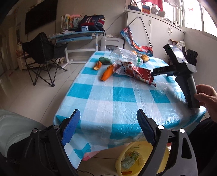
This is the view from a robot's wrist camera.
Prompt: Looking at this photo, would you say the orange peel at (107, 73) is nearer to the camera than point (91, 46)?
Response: Yes

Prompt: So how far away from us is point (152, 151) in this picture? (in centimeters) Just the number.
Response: 4.3

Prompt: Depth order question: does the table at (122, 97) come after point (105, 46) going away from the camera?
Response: No

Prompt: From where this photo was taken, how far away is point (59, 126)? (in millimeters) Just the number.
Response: 68

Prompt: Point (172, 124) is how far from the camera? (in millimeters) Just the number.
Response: 130

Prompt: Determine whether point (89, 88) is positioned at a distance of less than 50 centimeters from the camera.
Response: Yes

